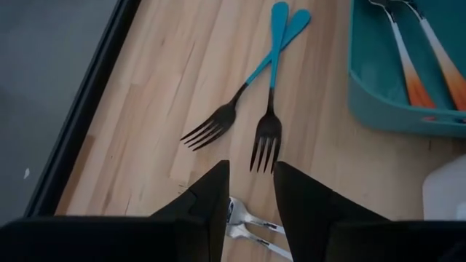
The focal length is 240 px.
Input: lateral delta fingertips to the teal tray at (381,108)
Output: 92 mm right
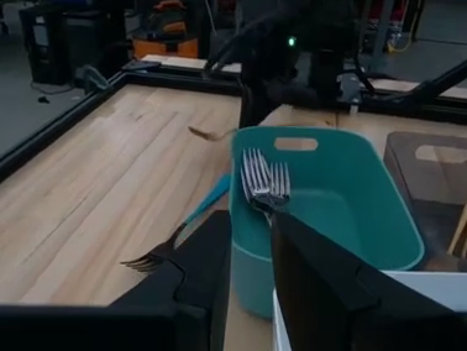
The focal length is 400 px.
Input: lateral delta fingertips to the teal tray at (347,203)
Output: 132 mm right
